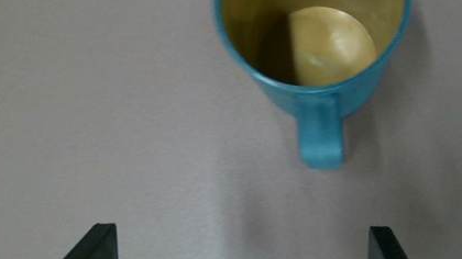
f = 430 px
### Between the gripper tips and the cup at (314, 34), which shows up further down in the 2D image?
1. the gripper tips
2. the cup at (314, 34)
1. the gripper tips

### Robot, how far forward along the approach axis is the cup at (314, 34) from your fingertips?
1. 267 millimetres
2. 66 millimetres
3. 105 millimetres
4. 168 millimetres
3. 105 millimetres

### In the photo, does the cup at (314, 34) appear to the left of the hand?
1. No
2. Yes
1. No

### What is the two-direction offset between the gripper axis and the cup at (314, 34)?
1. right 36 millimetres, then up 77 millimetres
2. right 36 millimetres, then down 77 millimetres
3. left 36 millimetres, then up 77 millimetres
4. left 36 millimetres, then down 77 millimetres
1. right 36 millimetres, then up 77 millimetres

